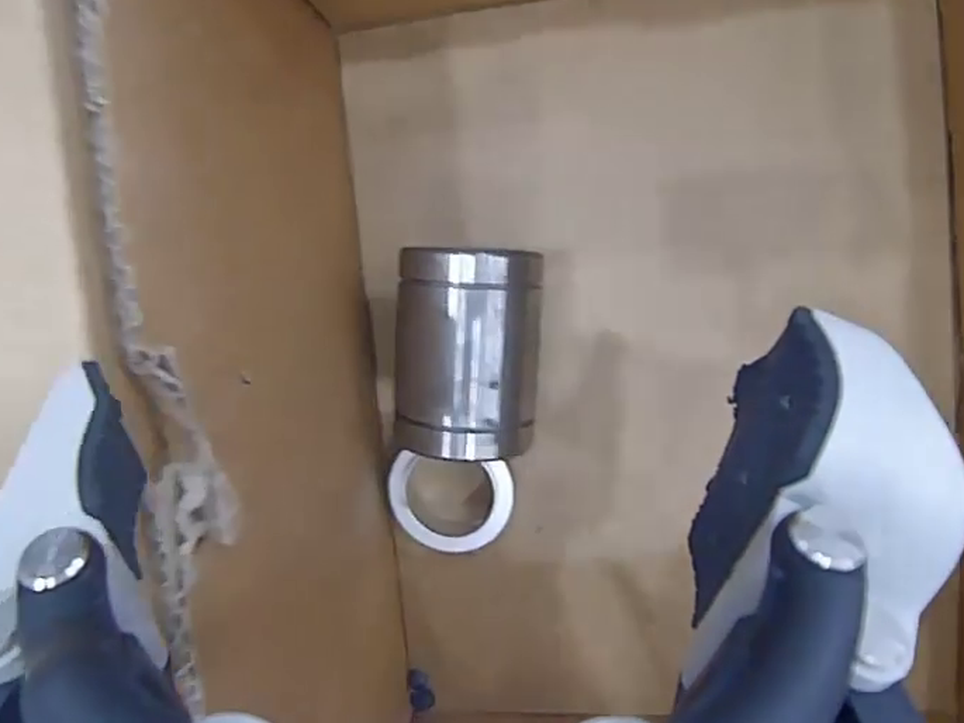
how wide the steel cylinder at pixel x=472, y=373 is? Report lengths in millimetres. 48 millimetres
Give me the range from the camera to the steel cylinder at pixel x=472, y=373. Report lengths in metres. 0.214 metres
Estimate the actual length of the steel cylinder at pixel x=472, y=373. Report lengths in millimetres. 69 millimetres
